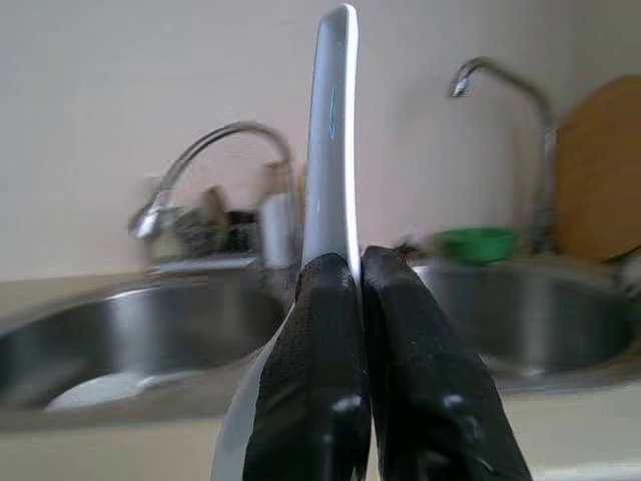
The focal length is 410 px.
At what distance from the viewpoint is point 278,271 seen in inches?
26.94

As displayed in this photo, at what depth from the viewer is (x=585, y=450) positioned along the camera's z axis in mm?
212

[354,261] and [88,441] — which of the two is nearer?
[354,261]

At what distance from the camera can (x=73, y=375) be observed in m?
0.56

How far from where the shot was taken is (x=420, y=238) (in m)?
0.76

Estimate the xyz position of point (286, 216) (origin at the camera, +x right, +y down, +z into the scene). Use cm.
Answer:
(-5.8, -3.0, 68.1)

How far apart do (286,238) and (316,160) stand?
0.59 metres

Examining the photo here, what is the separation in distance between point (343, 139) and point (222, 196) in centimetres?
65.4

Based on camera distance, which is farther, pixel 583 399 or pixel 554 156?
pixel 554 156

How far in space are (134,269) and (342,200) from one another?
755 millimetres

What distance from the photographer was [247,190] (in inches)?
28.82

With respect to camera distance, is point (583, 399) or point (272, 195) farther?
point (272, 195)

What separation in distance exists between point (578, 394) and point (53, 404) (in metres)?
0.59

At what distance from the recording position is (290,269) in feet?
2.26

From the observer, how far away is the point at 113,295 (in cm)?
62.7

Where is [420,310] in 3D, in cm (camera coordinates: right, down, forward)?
(1.6, 1.2, 6.7)

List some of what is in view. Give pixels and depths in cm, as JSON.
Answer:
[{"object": "thin silvery utensil", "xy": [334, 140], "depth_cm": 10.0}]

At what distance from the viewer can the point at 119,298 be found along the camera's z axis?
2.054ft
